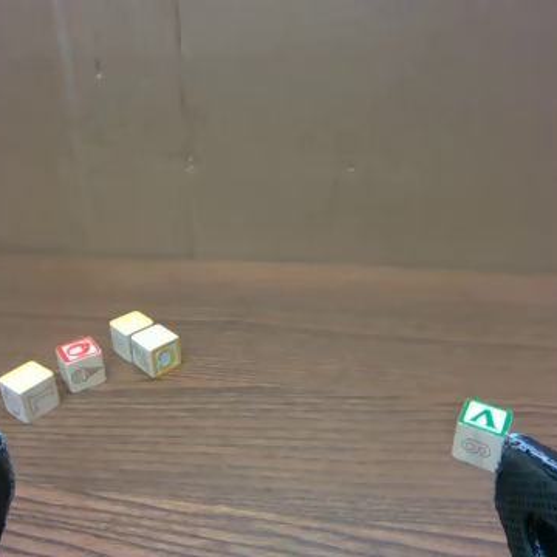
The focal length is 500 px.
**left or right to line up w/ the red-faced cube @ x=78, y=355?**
Left

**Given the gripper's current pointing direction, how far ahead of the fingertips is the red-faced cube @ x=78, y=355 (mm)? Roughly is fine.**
Around 270 millimeters

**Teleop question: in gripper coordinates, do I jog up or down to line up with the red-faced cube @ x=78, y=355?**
Down

